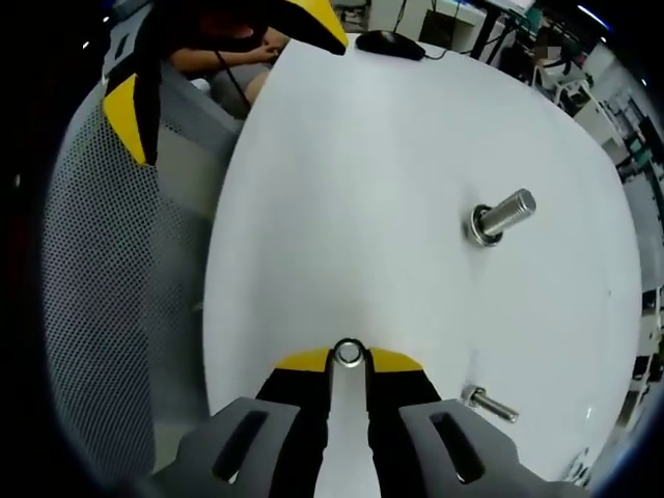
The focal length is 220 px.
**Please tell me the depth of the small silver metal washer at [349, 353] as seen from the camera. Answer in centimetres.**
13.0 cm

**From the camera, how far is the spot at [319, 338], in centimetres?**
14.8 cm

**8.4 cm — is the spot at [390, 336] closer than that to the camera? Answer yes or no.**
no

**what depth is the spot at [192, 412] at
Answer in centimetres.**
12.7 cm

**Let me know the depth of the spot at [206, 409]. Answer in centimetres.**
13.7 cm

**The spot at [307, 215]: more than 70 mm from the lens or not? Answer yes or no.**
yes

